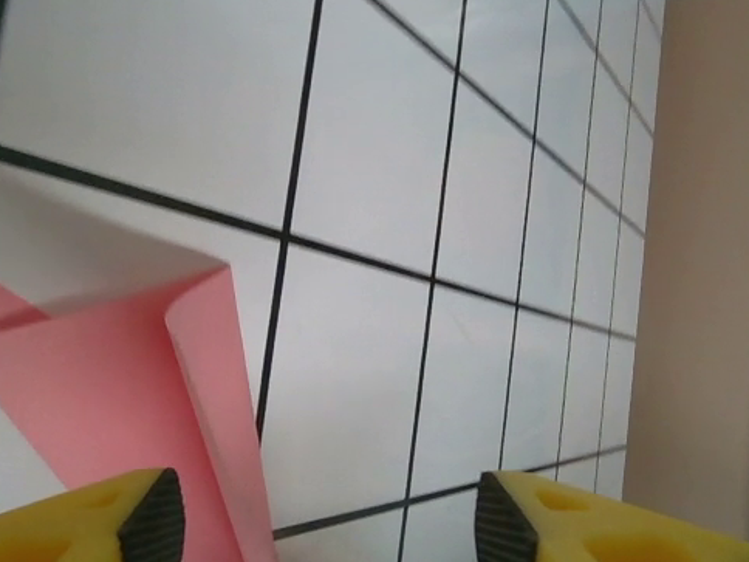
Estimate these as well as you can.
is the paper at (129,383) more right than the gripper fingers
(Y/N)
N
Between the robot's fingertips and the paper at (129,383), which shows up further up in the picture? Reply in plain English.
In the picture, the paper at (129,383) appears further up.
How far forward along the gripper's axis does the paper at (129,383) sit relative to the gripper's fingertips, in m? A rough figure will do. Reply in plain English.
The approach-axis offset between the TCP and the paper at (129,383) is 0.06 metres.
